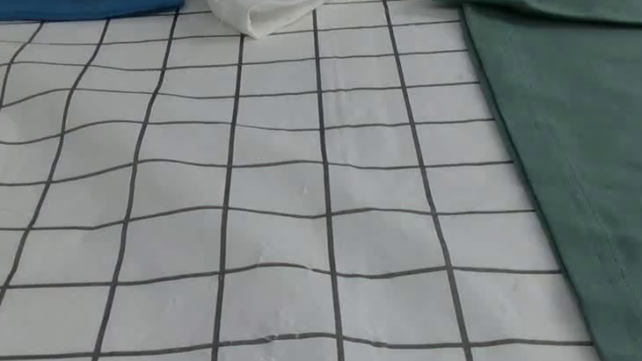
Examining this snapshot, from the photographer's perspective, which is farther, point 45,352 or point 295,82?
point 295,82

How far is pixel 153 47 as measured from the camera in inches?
19.16

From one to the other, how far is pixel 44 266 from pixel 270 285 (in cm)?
10.0

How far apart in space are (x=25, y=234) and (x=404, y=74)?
0.721 feet

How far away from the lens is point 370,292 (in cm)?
31.2

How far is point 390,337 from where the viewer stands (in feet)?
0.966

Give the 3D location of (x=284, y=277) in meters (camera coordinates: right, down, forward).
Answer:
(-0.015, 0.039, 0.318)

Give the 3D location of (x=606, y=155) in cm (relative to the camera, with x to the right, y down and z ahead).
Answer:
(13.0, -1.1, 38.0)

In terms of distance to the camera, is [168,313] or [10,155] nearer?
[168,313]

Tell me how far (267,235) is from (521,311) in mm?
106

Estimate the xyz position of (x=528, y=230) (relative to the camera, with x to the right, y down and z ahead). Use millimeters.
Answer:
(86, 21, 342)

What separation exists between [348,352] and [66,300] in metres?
0.118

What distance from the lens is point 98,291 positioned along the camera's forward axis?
318 mm

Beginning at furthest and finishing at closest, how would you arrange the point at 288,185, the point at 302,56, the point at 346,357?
the point at 302,56 > the point at 288,185 > the point at 346,357

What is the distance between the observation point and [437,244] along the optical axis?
1.098 ft

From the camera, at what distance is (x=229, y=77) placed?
0.451 meters

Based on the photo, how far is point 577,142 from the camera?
0.388m

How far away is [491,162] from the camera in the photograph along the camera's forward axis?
1.248 ft

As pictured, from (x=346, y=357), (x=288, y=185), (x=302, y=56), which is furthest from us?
(x=302, y=56)

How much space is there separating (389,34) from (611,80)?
0.125m

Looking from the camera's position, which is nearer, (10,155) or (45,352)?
(45,352)

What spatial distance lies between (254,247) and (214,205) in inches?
1.35

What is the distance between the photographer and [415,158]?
38.3cm
